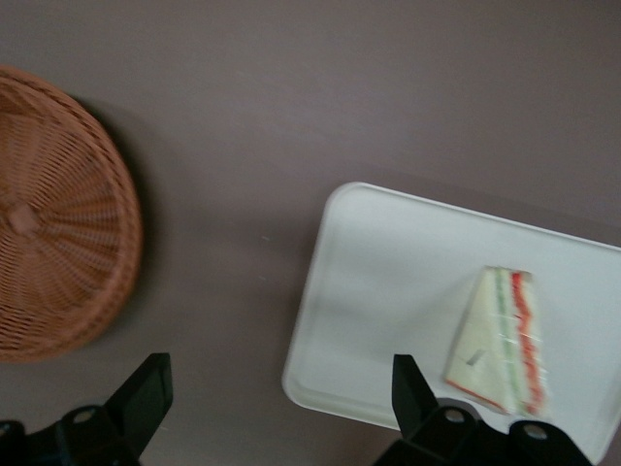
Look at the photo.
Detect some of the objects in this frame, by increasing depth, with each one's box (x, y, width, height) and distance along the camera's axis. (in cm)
wrapped sandwich: [445, 267, 103, 150]; 38.2 cm
brown wicker basket: [0, 66, 142, 295]; 40.4 cm
white tray: [283, 183, 338, 279]; 41.1 cm

